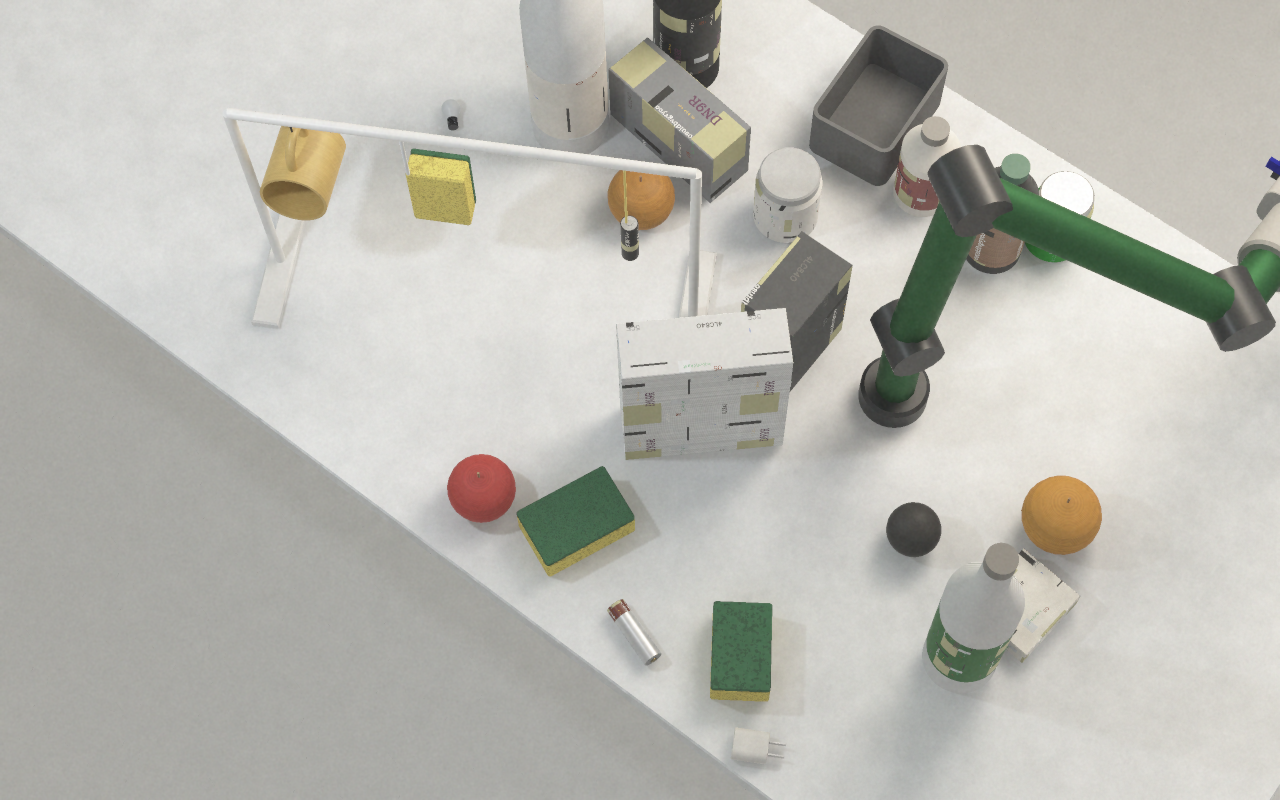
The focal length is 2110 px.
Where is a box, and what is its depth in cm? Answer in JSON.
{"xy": [679, 118], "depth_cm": 229.8}
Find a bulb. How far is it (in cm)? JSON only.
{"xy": [451, 113], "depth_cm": 239.4}
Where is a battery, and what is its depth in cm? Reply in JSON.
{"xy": [629, 238], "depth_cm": 213.8}
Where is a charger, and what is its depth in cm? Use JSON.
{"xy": [752, 746], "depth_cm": 209.5}
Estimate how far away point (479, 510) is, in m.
2.165
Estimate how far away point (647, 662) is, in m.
2.136
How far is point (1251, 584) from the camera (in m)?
2.176
